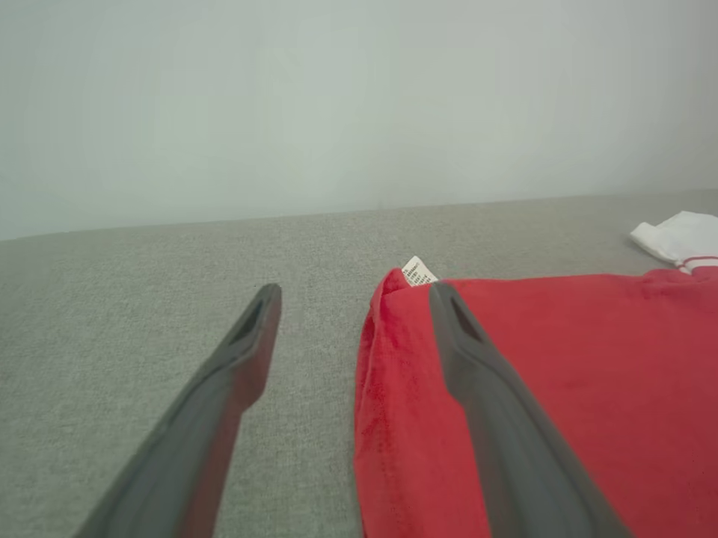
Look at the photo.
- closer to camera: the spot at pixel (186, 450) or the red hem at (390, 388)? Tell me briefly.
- That would be the spot at pixel (186, 450).
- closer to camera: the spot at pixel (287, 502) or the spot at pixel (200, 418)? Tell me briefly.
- That would be the spot at pixel (200, 418).
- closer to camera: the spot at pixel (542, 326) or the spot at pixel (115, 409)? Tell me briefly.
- That would be the spot at pixel (115, 409).
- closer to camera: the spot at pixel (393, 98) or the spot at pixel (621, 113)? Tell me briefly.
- That would be the spot at pixel (393, 98).
